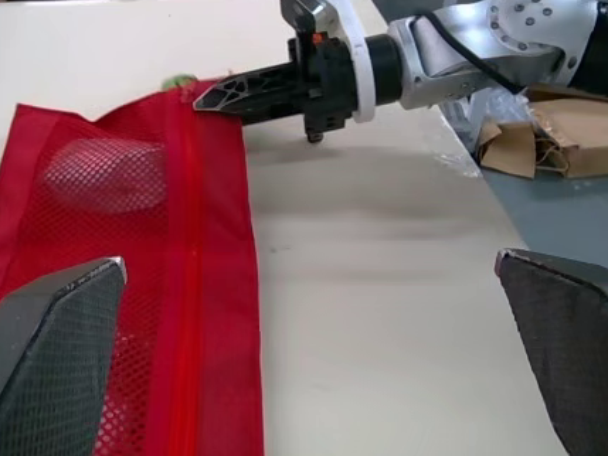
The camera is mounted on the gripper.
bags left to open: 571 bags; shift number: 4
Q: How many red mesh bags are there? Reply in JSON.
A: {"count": 1}
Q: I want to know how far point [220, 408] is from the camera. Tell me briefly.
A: Roughly 245 millimetres from the viewpoint.
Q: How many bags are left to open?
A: 571 bags
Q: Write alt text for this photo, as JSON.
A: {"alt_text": "A robot arm's black gripper at the edge of a red mesh bag on a white table"}
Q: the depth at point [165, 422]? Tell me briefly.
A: Maybe 232 millimetres.
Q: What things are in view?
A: A red mesh bag, a white table, a robot arm with a black gripper, two dark gripper fingers, cardboard and clear plastic are in view.
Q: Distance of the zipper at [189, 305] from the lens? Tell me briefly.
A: About 282 millimetres from the camera.
